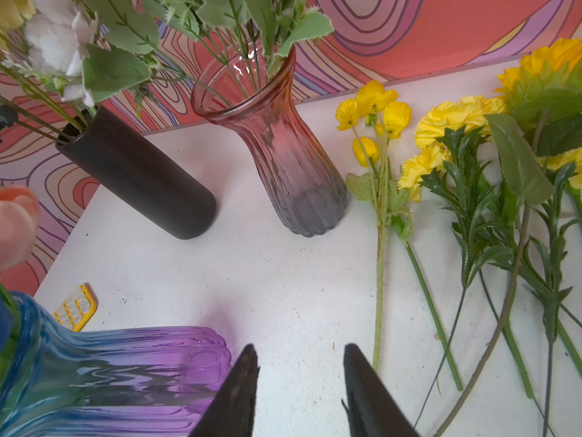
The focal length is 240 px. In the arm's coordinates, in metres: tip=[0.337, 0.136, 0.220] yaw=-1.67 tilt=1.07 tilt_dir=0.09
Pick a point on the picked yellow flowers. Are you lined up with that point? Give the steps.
Picked yellow flowers: at (452, 113)
Going straight down, the gripper lands at: (364, 377)
Offset right in the picture ≈ 0.135 m
Offset up in the picture ≈ 0.220 m
Picture right, in the arm's axes = (cos(yaw), sin(yaw)) = (cos(-1.67), sin(-1.67)) = (-0.099, -0.995)
Picture up, in the arm's axes = (-sin(yaw), cos(yaw)) = (0.995, -0.099)
Move = offset right · picture right + offset up · picture up = 0.135 · (-0.099, -0.995) + 0.220 · (0.995, -0.099) = (0.206, -0.156) m
Target = tip + move = (0.337, 0.136) + (0.206, -0.156) = (0.543, -0.020) m
Length of the move = √(0.206² + (-0.156)²) = 0.258 m
Lined up (within 0.02 m)? 0.258 ≥ 0.02, so no
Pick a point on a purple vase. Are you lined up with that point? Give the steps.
Purple vase: at (131, 359)
Going straight down, the gripper lands at: (364, 377)
Offset right in the picture ≈ -0.189 m
Offset up in the picture ≈ 0.010 m
Picture right, in the arm's axes = (cos(yaw), sin(yaw)) = (cos(-1.67), sin(-1.67)) = (-0.099, -0.995)
Picture up, in the arm's axes = (-sin(yaw), cos(yaw)) = (0.995, -0.099)
Move = offset right · picture right + offset up · picture up = -0.189 · (-0.099, -0.995) + 0.010 · (0.995, -0.099) = (0.029, 0.187) m
Target = tip + move = (0.337, 0.136) + (0.029, 0.187) = (0.366, 0.323) m
Length of the move = √(0.029² + 0.187²) = 0.189 m
Lined up (within 0.02 m)? 0.189 ≥ 0.02, so no
